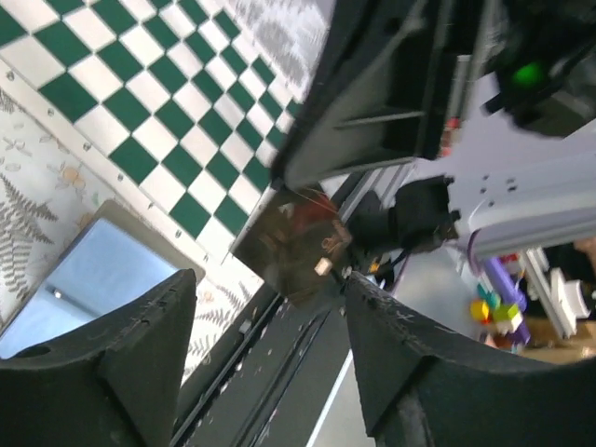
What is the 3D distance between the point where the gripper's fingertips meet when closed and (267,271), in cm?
3.1

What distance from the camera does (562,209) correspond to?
448mm

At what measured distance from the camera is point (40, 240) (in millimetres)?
285

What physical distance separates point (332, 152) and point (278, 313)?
0.296 metres

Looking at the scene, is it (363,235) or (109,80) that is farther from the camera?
(363,235)

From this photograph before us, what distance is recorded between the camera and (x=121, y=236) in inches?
11.23

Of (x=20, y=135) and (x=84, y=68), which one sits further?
(x=84, y=68)

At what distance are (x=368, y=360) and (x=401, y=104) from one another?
0.440 ft

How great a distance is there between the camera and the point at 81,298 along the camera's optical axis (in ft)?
0.927

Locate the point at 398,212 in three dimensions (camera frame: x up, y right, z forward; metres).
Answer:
(0.014, 0.131, 0.538)

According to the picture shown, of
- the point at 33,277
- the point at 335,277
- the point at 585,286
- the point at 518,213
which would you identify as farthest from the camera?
the point at 585,286

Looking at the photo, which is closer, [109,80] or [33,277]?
[33,277]

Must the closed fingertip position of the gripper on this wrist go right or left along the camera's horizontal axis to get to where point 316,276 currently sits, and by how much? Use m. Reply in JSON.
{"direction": "right", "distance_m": 0.020}

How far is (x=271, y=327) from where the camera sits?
16.97 inches

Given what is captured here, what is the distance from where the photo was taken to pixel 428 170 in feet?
2.761

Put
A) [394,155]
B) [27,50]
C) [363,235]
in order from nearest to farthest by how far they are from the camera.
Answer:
1. [394,155]
2. [27,50]
3. [363,235]

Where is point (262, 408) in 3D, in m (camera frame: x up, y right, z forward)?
(-0.182, -0.036, 0.390)

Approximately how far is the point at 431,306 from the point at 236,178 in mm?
455

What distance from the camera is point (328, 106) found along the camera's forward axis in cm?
17.1

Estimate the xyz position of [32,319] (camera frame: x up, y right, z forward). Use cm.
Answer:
(-6.5, -17.9, 25.6)

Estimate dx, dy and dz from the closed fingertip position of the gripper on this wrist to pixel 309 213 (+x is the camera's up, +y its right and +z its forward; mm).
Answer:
(25, 16, 34)

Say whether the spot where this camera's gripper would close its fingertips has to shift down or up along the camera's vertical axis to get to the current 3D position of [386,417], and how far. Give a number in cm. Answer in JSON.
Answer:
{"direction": "down", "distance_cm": 2.6}

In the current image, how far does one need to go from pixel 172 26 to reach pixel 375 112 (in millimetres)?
354

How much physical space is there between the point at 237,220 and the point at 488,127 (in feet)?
1.763

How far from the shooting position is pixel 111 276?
0.287 meters

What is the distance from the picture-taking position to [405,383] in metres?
0.081

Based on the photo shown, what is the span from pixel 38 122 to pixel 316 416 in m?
0.393
